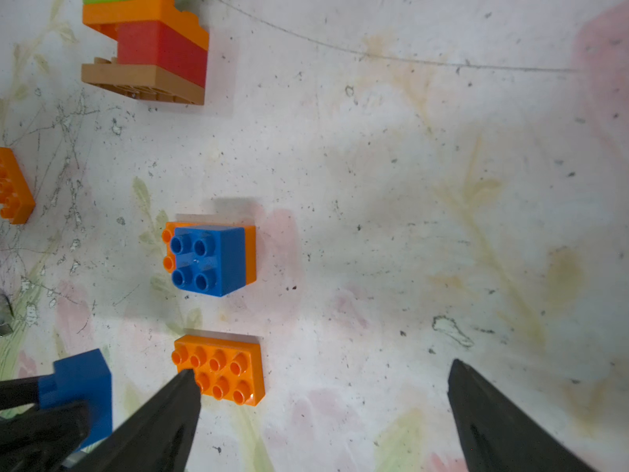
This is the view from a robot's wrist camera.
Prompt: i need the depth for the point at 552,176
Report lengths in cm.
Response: 9.8

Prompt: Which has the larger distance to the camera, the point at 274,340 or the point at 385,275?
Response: point at 274,340

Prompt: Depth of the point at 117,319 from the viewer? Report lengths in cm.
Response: 22.3

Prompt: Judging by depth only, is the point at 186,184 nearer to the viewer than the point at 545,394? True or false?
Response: False

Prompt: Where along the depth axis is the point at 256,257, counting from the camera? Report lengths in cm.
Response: 15.9

